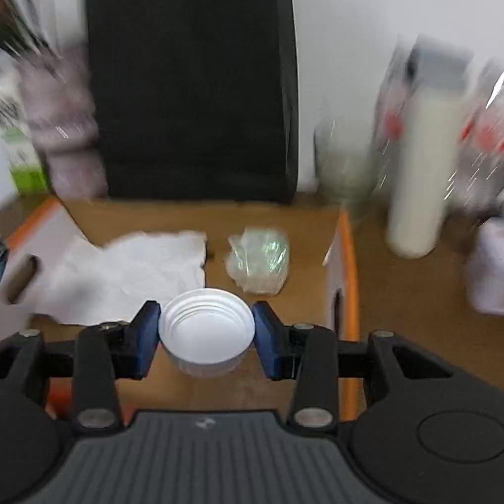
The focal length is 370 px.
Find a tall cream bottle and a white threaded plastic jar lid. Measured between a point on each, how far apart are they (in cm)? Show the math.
Tall cream bottle: at (424, 173), depth ≈ 31.7 cm
White threaded plastic jar lid: at (205, 331), depth ≈ 11.5 cm
Difference in the image plane ≈ 23.0 cm
Depth difference = 31.7 − 11.5 = 20.2 cm
Total distance = √(difference in the image plane² + depth difference²) = √(23.0² + 20.2²) = 30.6 cm
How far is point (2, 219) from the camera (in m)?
0.528
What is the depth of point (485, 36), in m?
0.314
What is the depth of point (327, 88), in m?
0.438
